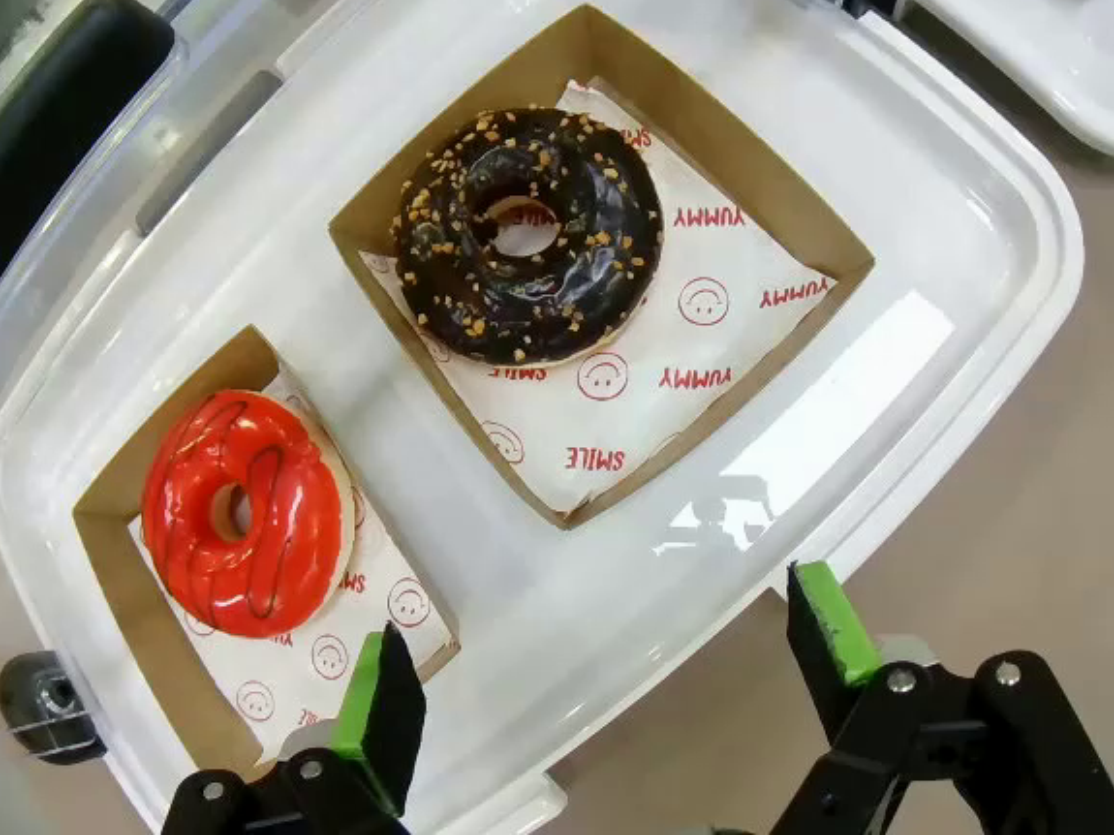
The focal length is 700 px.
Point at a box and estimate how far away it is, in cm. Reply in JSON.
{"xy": [584, 49], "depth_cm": 24.0}
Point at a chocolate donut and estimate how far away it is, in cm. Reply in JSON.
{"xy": [500, 307], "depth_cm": 21.9}
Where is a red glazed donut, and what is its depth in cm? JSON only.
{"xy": [250, 584], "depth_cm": 23.0}
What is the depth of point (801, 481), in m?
0.22
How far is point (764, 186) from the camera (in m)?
0.23
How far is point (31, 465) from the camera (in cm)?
30.4
